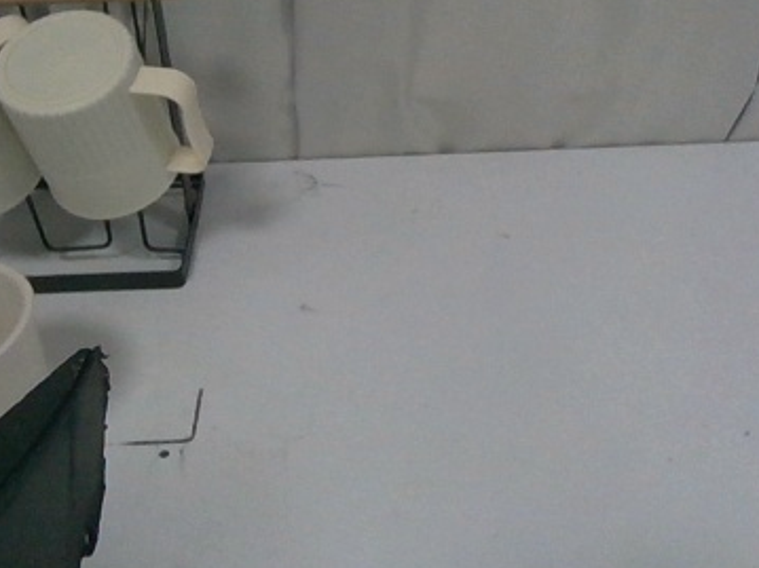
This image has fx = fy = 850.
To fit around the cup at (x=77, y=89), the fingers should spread eight centimetres.
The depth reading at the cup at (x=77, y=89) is forty-two centimetres.
